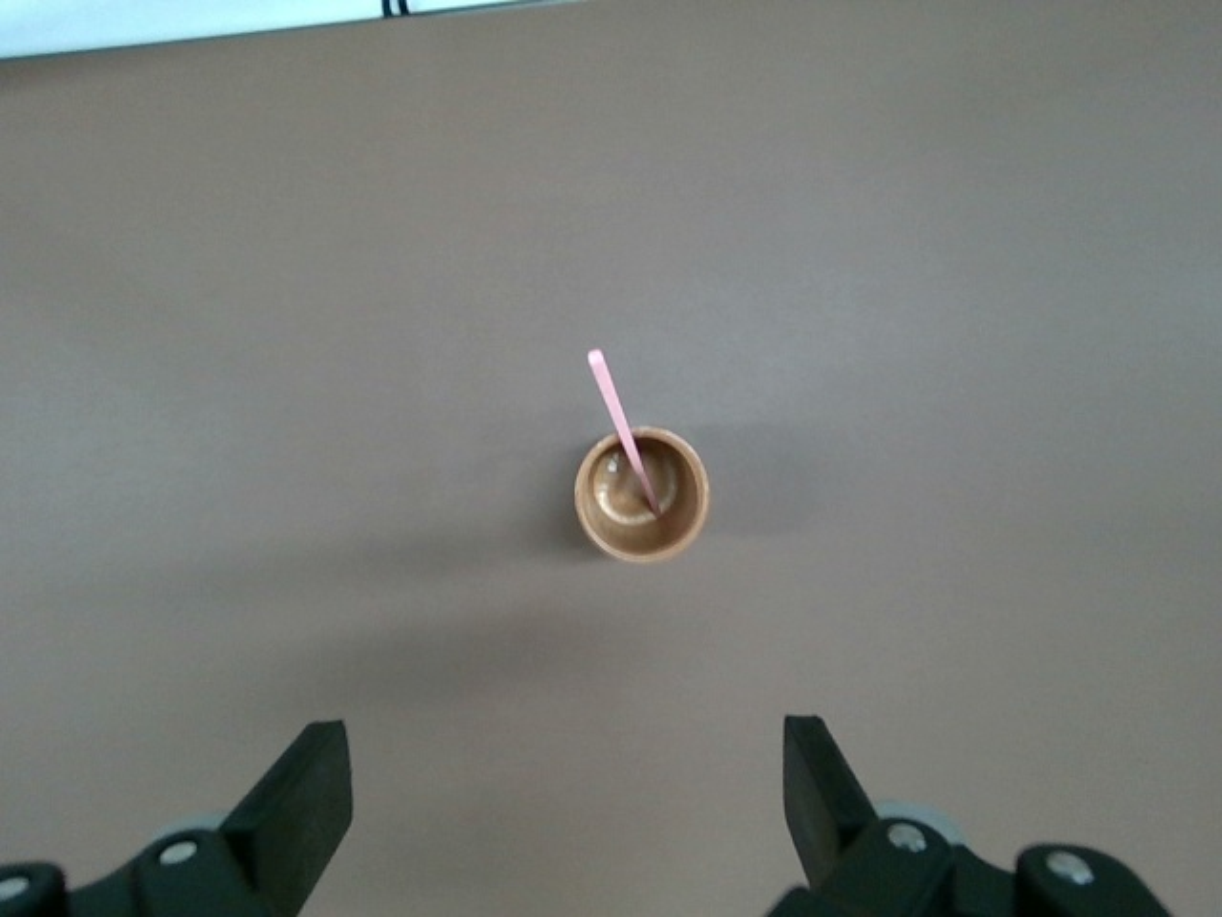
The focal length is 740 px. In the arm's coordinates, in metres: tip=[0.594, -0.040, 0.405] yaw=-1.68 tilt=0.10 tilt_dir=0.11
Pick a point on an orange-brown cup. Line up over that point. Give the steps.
Orange-brown cup: at (625, 505)
Spot straight below the gripper: (604, 549)
Error right in the image ≈ 0.013 m
Error up in the image ≈ 0.019 m
Image right, in the arm's axes = (cos(yaw), sin(yaw)) = (cos(-1.68), sin(-1.68)) = (-0.109, -0.994)
Image up, in the arm's axes = (-sin(yaw), cos(yaw)) = (0.994, -0.109)
Move = error right × image right + error up × image up = 0.013 × (-0.109, -0.994) + 0.019 × (0.994, -0.109) = (0.017, -0.015) m
Goal = tip + move = (0.594, -0.040) + (0.017, -0.015) = (0.611, -0.055) m
Length of the move = √(0.017² + (-0.015)²) = 0.023 m
Lined up to begin with (within 0.02 m)? 0.023 ≥ 0.02, so no
